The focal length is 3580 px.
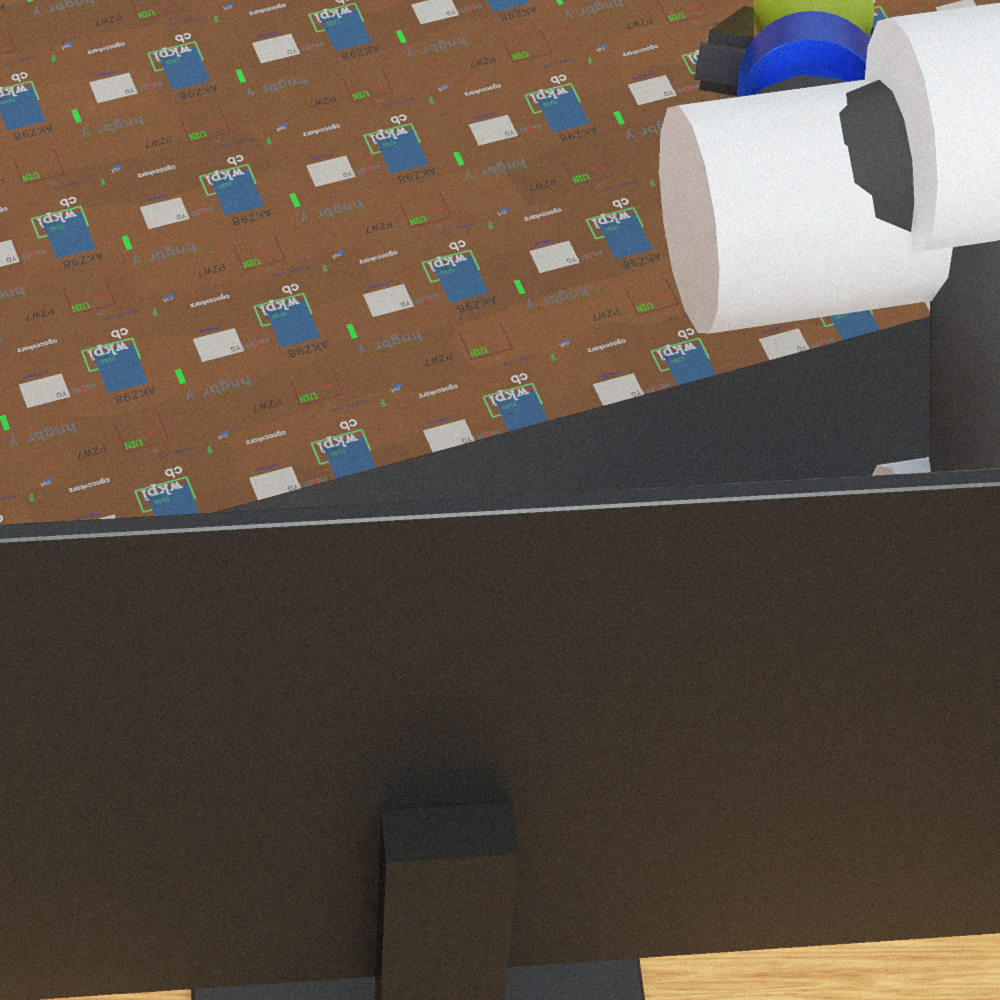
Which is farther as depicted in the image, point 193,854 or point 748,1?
point 748,1

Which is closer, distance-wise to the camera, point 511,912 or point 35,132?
point 511,912

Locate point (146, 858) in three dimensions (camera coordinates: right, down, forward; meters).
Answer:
(-0.148, 0.150, 1.503)

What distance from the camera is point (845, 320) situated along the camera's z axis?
3144 millimetres

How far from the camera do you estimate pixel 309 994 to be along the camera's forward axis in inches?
68.38

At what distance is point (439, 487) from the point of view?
6.322 ft

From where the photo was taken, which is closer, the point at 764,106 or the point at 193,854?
the point at 193,854

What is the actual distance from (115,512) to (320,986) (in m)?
1.293

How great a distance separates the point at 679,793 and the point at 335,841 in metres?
0.146

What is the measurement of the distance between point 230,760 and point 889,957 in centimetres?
46.3

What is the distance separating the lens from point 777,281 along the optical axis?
5.366 ft

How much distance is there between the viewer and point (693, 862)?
1553mm

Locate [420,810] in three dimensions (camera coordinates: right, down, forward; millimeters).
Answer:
(-33, 129, 1488)

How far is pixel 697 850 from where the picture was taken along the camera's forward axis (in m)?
1.545

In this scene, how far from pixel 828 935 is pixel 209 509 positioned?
144.3 cm

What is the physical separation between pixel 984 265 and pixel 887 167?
0.065 metres

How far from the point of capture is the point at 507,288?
3.148 m

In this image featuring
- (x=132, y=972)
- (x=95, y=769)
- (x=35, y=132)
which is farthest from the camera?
(x=35, y=132)

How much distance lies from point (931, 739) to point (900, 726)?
0.019 m

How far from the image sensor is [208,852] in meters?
1.504

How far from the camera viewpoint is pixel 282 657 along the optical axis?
1386 millimetres

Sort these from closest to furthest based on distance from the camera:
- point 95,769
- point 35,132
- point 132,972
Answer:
point 95,769 → point 132,972 → point 35,132

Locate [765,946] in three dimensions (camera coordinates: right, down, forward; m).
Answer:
(0.120, 0.203, 1.624)
